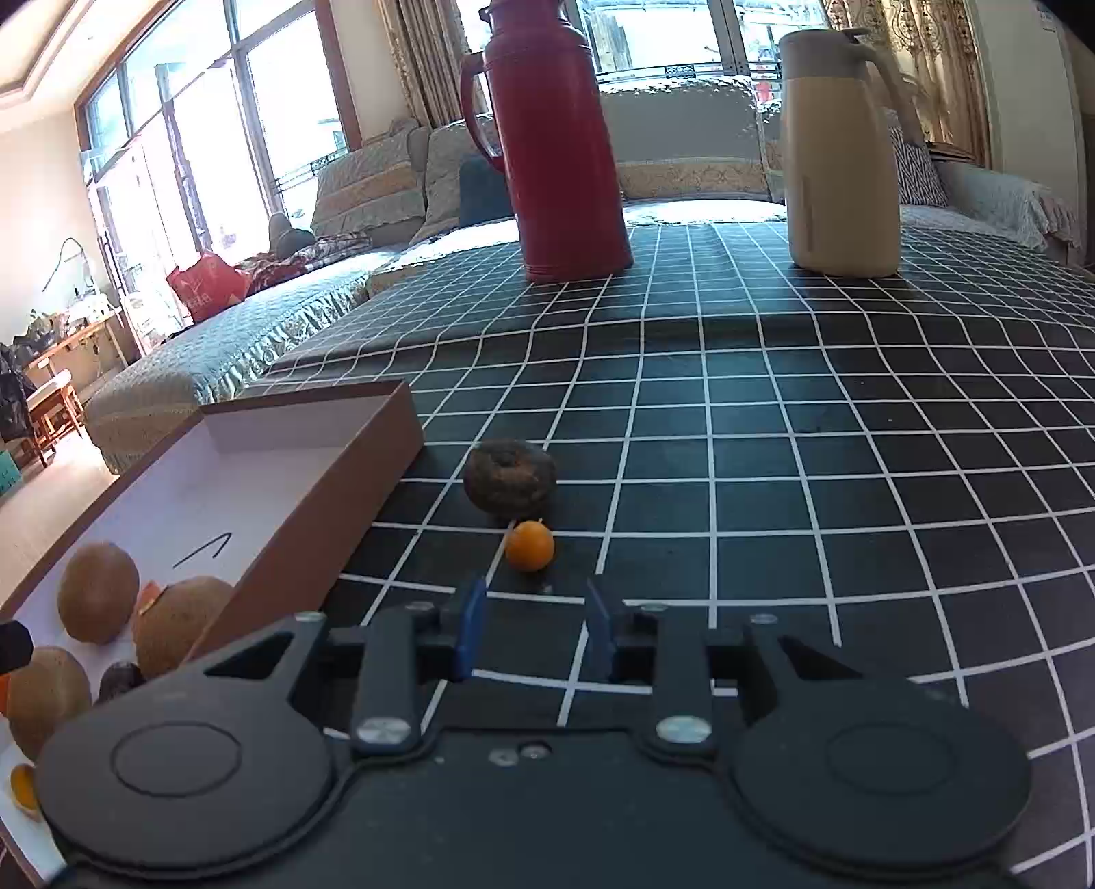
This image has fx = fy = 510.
Prompt: How wide should I open the fingers to get around the small orange fruit at (528, 545), in mm?
Response: I'd estimate 21 mm.

Prompt: How far off is the dark wrinkled fruit at (510, 476) from the dark checked cloth at (786, 445), in mm?
Response: It's about 149 mm.

